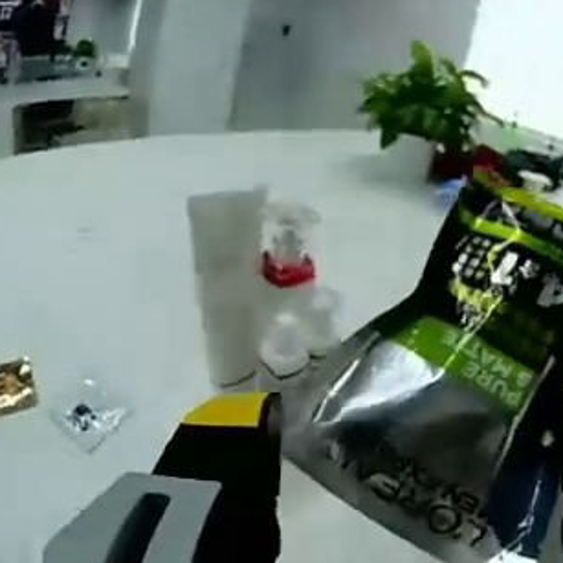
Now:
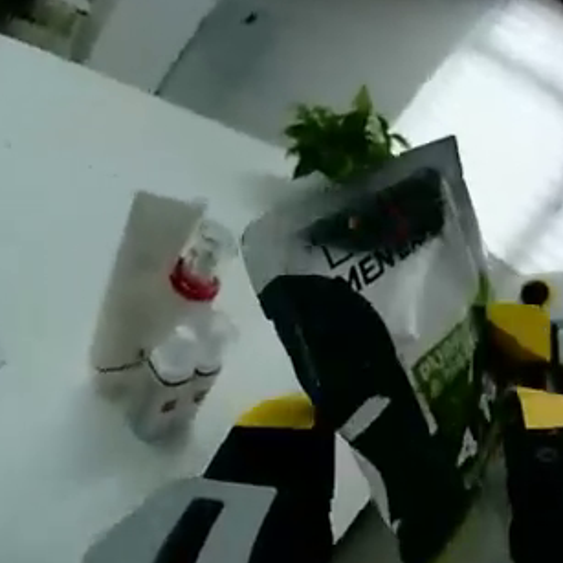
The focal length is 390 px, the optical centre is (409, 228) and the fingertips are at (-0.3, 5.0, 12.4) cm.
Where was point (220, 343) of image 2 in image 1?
[329, 316]
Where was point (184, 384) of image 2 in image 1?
[300, 372]
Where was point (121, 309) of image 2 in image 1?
[217, 319]
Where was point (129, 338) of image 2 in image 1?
[238, 346]
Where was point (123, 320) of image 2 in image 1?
[223, 329]
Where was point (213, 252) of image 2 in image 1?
[294, 231]
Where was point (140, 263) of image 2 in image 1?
[217, 267]
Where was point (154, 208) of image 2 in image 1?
[211, 207]
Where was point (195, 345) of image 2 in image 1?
[299, 327]
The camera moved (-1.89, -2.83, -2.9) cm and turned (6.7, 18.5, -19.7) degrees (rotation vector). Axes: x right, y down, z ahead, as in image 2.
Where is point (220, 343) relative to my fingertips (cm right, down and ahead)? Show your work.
Match in image 1: (329, 316)
Lens distortion: too large to triangulate
Depth by eye ≈ 24.7 cm
Right of the camera ≈ -13.5 cm
Down from the camera ≈ 8.2 cm
From the fingertips = (right, down, depth) - fingertips = (-13.5, 8.2, 24.7) - (-0.3, 5.0, 12.4) = (-13.2, 3.2, 12.3) cm
Between the fingers? no
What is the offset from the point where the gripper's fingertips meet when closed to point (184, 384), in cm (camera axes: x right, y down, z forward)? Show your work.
Match in image 1: (300, 372)
Lens distortion: too large to triangulate
Depth by eye ≈ 22.3 cm
Right of the camera ≈ -15.7 cm
Down from the camera ≈ 10.8 cm
From the fingertips = (right, down, depth) - fingertips = (-15.7, 10.8, 22.3) - (-0.3, 5.0, 12.4) = (-15.4, 5.8, 9.9) cm
Between the fingers? no
